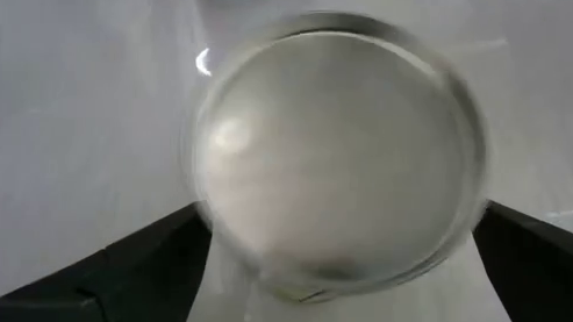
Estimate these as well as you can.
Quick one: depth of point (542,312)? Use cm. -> 7.6
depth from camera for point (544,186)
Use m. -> 0.180
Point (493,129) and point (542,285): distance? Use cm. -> 13.7
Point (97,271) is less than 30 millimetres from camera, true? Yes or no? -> No.
